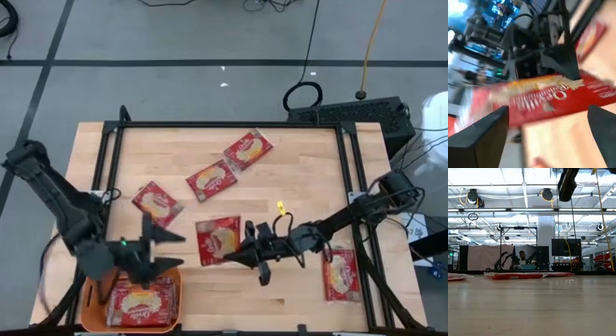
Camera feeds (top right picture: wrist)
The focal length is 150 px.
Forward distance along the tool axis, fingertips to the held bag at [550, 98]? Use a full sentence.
The held bag at [550, 98] lies ahead of the gripper tips, along the gripper axis, by 57 mm.
